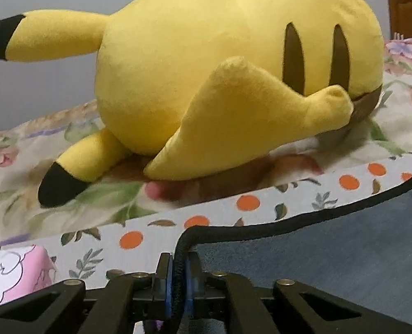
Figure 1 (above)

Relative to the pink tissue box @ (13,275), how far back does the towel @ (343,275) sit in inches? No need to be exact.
About 1 in

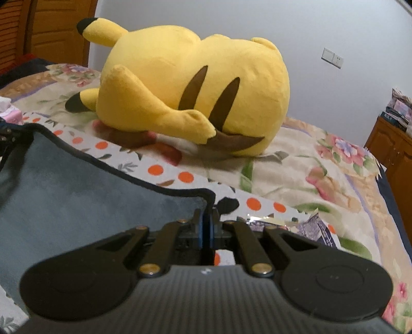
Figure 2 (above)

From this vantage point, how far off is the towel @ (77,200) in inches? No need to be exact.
About 6 in

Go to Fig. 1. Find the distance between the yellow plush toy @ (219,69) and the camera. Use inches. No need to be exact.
About 9 in

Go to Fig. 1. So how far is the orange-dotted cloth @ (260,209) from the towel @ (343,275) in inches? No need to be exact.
About 4 in

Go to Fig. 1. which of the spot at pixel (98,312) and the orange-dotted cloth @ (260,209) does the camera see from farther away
The orange-dotted cloth @ (260,209)

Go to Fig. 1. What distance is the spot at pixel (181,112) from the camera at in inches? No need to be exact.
About 11 in

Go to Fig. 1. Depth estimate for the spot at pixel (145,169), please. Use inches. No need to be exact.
About 14 in

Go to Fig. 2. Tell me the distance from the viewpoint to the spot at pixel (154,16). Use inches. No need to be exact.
About 43 in

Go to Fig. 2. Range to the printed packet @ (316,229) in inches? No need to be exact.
About 7 in

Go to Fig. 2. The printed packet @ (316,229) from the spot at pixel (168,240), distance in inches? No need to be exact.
About 7 in

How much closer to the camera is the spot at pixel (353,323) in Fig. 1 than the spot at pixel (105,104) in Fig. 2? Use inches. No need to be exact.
8 in

